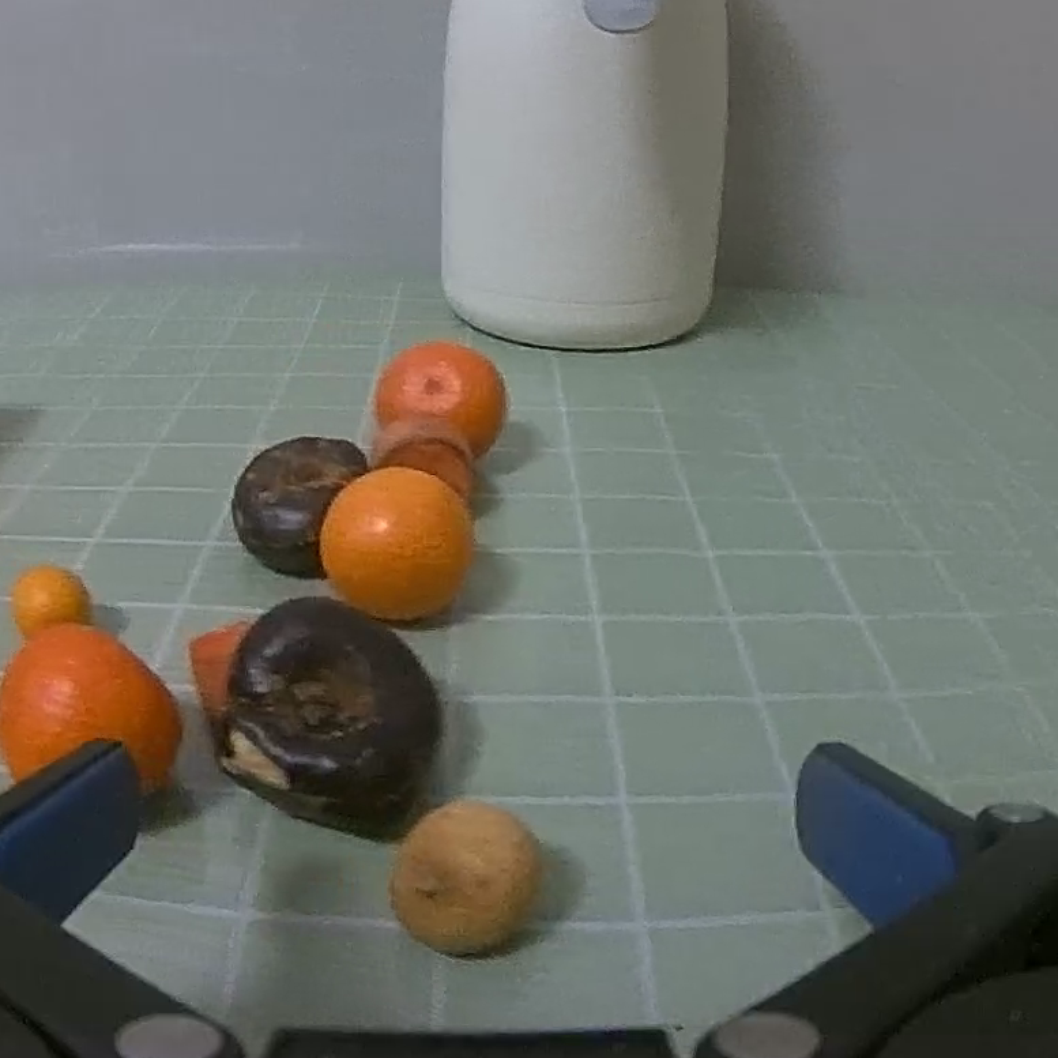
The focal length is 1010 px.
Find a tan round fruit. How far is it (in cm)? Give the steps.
Location: (465, 874)
Edge pixels: (397, 851), (537, 907)
Span in the image = √((537 − 397)² + (907 − 851)²) = 151 px
Physical span ≈ 2.5 cm
Distance from the camera = focal length × physical span / span in the image = 1010 × 2.5 / 151 = 16.7 cm
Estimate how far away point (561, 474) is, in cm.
32.5
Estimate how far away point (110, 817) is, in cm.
11.9
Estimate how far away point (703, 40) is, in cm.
37.3
